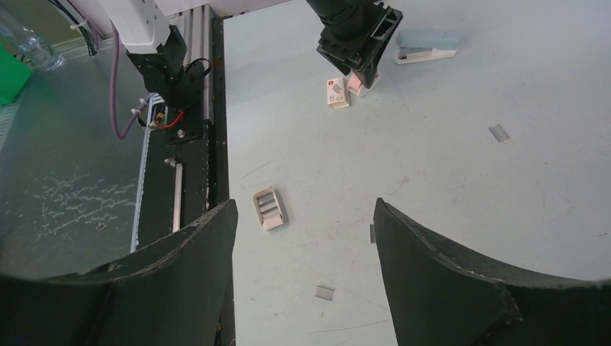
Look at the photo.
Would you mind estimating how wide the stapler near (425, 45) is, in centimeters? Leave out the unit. 5.2
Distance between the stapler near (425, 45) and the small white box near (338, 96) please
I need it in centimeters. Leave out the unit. 17.0
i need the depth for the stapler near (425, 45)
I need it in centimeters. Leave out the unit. 51.7
